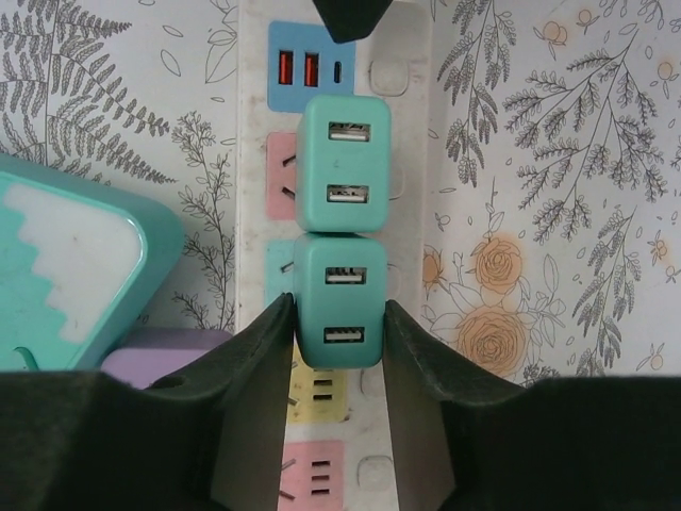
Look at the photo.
Tell me whether the point at (379, 388) is closer to the camera than the point at (115, 392).
a) Yes b) No

b)

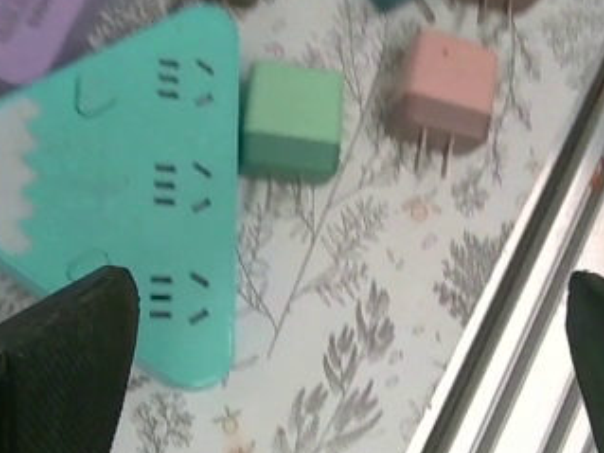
Tell me whether the point at (52, 300) is closer to the camera than the point at (356, 275).
a) No b) Yes

b)

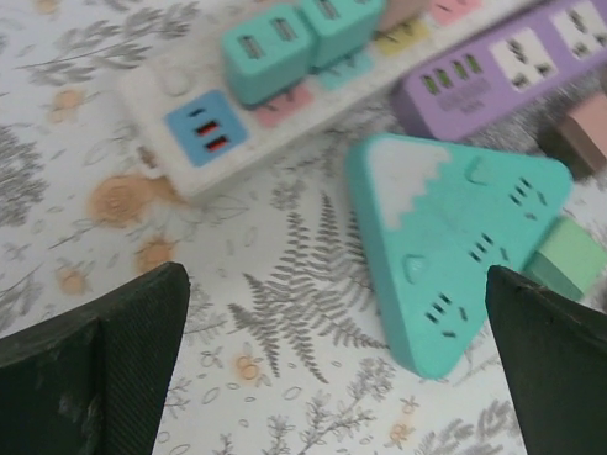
Tell me whether the point at (605, 168) is closer to the camera than the point at (72, 395).
a) No b) Yes

a)

